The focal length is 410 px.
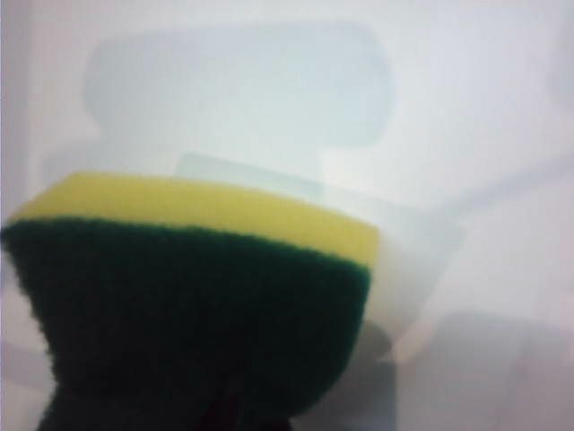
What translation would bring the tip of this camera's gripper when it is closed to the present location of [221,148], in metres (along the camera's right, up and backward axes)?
(-0.009, 0.054, -0.008)

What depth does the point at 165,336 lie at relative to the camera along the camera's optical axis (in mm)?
89

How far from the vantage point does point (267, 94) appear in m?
0.099

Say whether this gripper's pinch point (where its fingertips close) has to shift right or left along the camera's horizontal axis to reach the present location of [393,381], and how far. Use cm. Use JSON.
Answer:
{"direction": "right", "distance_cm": 3.2}

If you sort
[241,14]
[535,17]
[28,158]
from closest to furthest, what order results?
1. [535,17]
2. [241,14]
3. [28,158]

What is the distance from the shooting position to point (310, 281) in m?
0.083

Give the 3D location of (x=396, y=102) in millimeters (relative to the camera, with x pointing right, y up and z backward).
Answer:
(23, 24, -89)

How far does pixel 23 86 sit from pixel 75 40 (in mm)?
24

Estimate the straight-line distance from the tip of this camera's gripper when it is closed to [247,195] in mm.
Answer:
42

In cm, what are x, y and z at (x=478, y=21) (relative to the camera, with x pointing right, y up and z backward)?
(3.8, 3.9, -8.3)

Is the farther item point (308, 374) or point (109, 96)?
point (109, 96)

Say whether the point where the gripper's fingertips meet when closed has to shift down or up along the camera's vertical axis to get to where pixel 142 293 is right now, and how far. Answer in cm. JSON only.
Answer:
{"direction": "up", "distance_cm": 2.0}

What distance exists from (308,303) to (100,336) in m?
0.049

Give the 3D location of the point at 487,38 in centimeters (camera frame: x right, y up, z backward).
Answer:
(3.9, 3.6, -8.3)

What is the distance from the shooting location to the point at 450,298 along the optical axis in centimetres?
8.8

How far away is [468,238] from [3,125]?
0.140m

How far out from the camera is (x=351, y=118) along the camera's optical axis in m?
0.093

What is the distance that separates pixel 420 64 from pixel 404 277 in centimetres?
4.6

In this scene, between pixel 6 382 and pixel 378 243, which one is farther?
pixel 6 382

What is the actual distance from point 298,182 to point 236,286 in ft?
0.096

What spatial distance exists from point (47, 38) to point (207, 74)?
2.22 inches

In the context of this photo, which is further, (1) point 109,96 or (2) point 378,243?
(1) point 109,96

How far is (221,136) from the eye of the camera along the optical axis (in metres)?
0.104

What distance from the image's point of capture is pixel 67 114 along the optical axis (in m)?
0.120

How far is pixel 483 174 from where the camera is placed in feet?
0.277

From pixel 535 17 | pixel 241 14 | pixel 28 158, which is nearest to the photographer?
pixel 535 17

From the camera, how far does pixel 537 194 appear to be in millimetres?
81
